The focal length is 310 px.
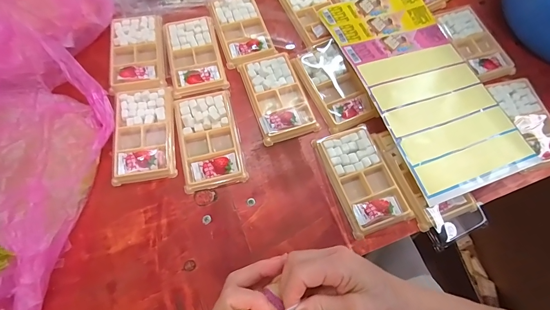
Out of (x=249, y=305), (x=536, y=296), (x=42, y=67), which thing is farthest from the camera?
(x=536, y=296)

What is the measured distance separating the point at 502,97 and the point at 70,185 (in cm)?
58.9

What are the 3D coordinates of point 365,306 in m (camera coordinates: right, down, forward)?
(0.072, 0.120, 0.246)

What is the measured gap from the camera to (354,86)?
0.457 m

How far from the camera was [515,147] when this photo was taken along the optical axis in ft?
1.380

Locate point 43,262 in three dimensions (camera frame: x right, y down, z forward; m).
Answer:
(-0.239, 0.111, 0.320)

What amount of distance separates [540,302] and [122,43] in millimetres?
1107

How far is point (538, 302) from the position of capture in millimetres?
801

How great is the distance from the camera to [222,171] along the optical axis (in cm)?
39.4

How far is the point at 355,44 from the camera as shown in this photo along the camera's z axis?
45.5 cm

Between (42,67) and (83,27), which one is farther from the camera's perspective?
(83,27)

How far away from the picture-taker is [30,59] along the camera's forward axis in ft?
1.322

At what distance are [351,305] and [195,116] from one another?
0.297 metres

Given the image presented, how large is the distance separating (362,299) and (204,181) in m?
0.233

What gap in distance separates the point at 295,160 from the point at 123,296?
25.8 centimetres

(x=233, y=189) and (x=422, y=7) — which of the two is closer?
(x=233, y=189)

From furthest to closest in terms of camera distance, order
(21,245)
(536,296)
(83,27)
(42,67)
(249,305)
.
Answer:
(536,296), (83,27), (42,67), (21,245), (249,305)

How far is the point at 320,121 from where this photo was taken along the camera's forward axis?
44.3 cm

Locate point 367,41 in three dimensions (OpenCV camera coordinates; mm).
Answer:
(139, -170, 463)

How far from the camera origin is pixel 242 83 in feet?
1.510

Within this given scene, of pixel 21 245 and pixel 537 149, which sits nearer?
pixel 21 245

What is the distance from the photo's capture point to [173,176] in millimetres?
400

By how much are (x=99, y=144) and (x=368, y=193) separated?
34.7 centimetres
